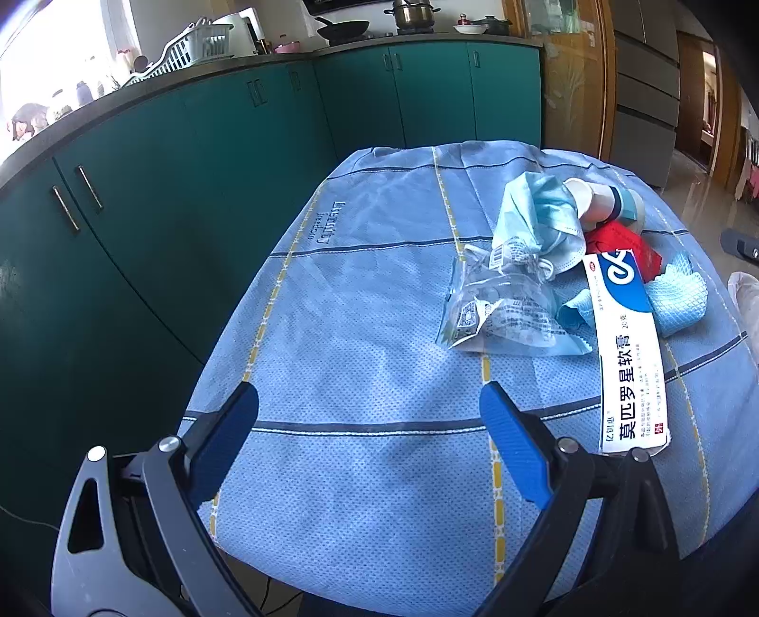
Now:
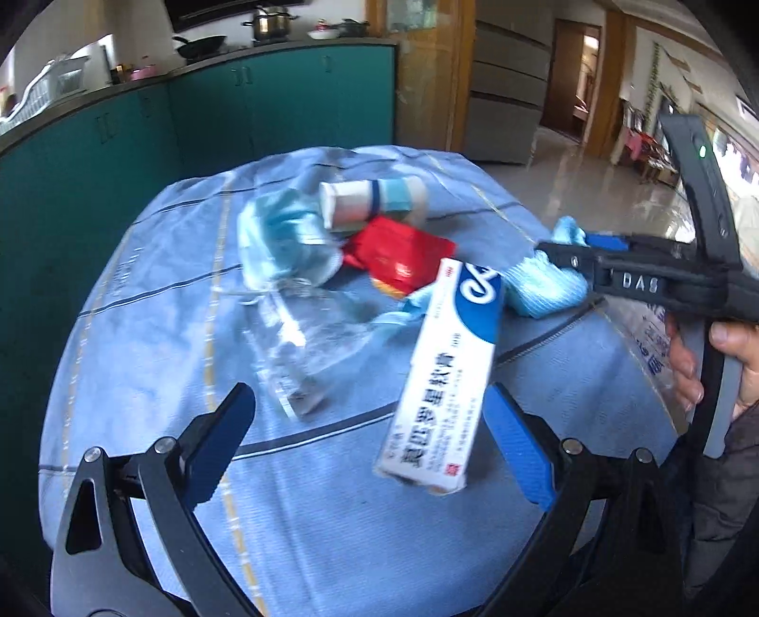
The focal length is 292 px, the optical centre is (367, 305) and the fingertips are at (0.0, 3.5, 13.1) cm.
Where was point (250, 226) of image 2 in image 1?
[518, 199]
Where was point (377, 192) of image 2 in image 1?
[616, 197]
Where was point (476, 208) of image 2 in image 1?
[659, 228]
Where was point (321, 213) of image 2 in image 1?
[575, 206]
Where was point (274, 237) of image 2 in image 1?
[536, 217]
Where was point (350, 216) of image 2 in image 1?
[599, 215]
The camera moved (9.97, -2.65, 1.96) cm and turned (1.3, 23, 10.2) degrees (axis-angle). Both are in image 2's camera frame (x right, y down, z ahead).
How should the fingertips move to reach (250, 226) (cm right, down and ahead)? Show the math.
Match in image 1: (518, 199)
Lens distortion: too large to triangulate
Estimated depth ~ 18.4 cm
Right of the camera ~ -8.1 cm
Down from the camera ~ -5.4 cm
Offset = (right, down, depth) - fingertips = (-8.1, -5.4, 18.4) - (0.0, 3.5, 13.1) = (-8.1, -8.9, 5.3) cm
Is that point where the fingertips would close? no
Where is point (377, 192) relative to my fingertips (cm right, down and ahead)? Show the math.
Match in image 1: (616, 197)
Lens distortion: too large to triangulate
Estimated depth ~ 20.7 cm
Right of the camera ~ 0.8 cm
Down from the camera ~ -8.4 cm
Offset = (right, down, depth) - fingertips = (0.8, -8.4, 20.7) - (0.0, 3.5, 13.1) = (0.8, -11.9, 7.6) cm
Is that point where the fingertips would close? no
